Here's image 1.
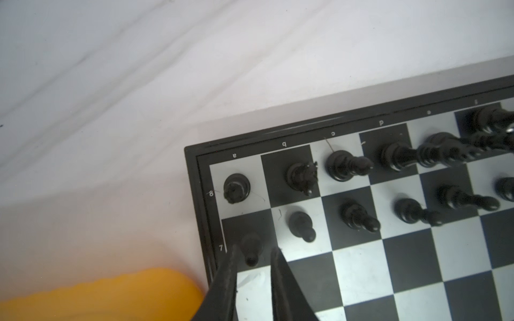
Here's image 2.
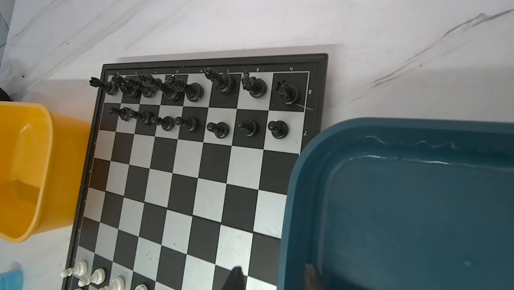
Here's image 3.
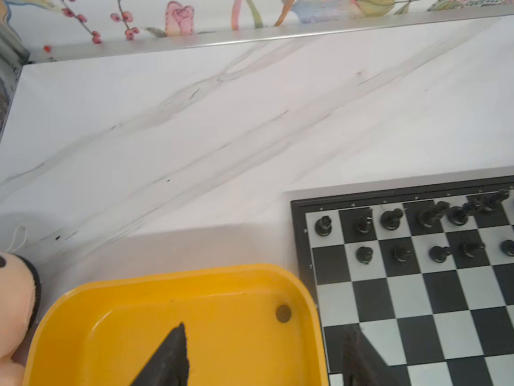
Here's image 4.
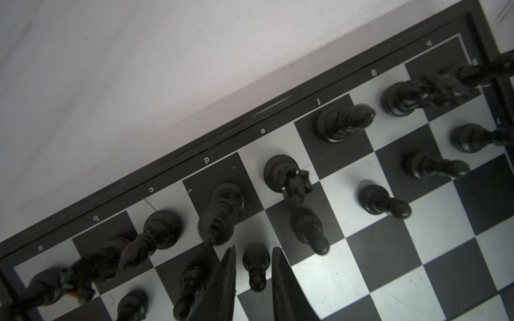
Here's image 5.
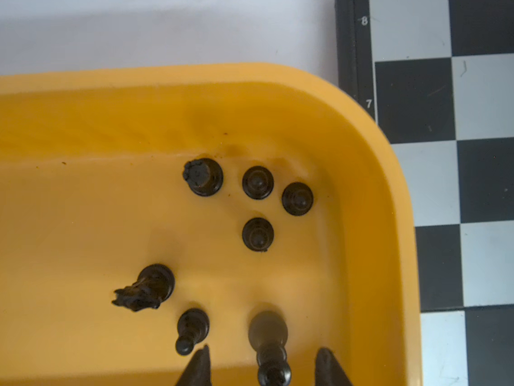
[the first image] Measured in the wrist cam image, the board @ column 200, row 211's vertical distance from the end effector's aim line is 0.1 centimeters up.
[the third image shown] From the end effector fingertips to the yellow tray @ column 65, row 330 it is 27.8 centimeters.
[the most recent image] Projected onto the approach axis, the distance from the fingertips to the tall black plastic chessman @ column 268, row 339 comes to 3.6 centimeters.
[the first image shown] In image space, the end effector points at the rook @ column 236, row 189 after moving up.
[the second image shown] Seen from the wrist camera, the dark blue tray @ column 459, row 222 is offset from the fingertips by 14.1 centimeters to the right.
